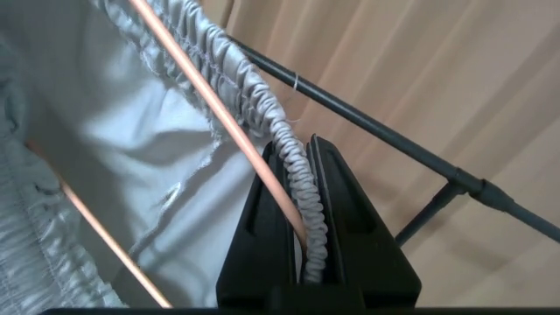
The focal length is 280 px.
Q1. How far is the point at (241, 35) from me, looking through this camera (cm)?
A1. approximately 68.5 centimetres

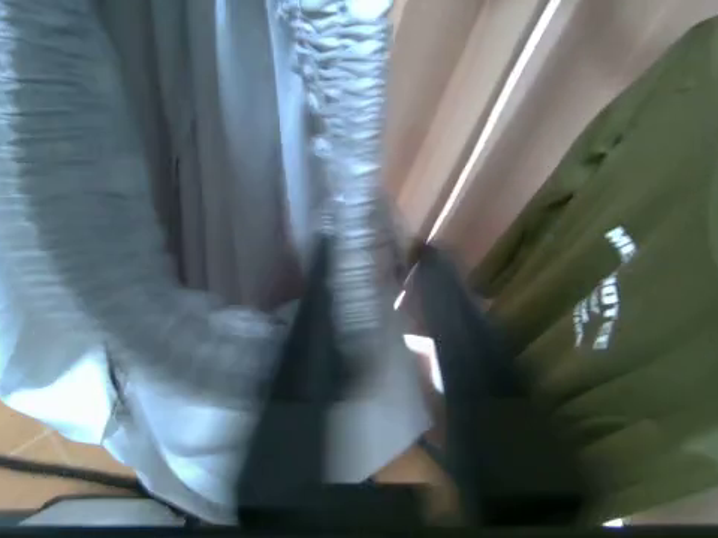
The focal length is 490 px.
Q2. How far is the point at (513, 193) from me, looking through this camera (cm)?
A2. approximately 80.6 centimetres

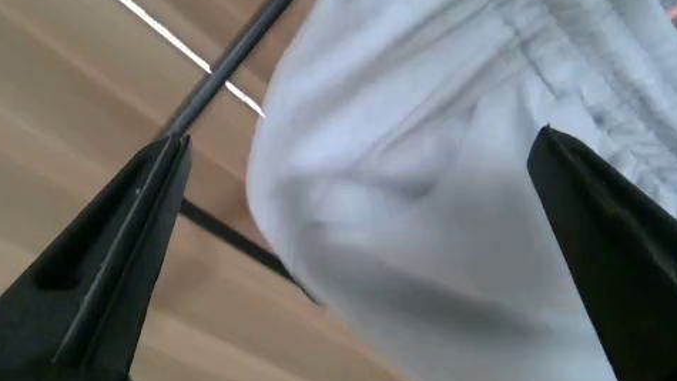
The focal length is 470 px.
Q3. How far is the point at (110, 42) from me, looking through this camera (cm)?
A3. approximately 66.2 centimetres

